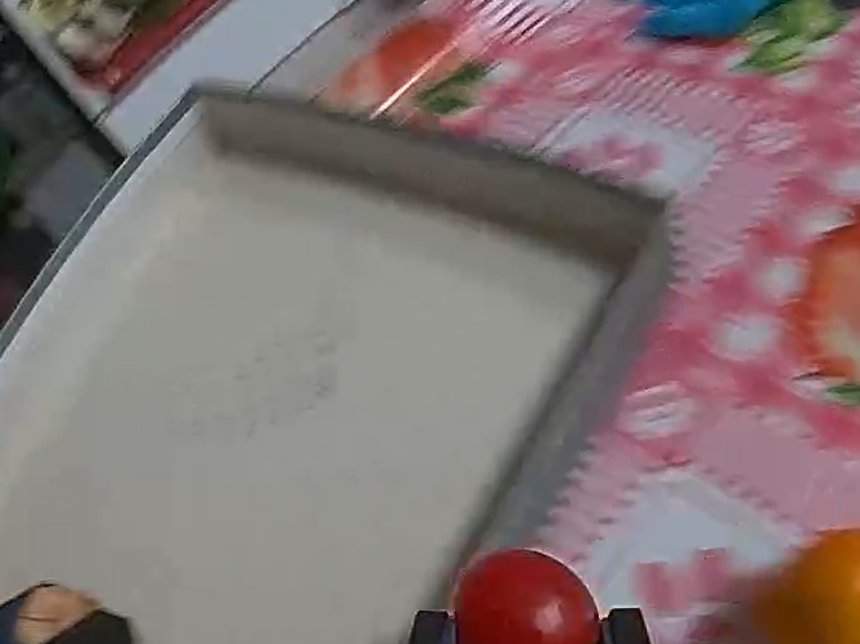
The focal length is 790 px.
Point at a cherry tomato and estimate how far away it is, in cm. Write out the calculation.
Location: (527, 622)
Opposite edges: (455, 624), (599, 624)
Apparent size = 599 − 455 = 144 px
Actual size ≈ 2.2 cm
Distance = focal length × actual size ÷ apparent size = 790 × 2.2 ÷ 144 = 12.1 cm
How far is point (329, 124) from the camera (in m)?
0.26
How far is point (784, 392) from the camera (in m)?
0.22
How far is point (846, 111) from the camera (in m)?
0.26
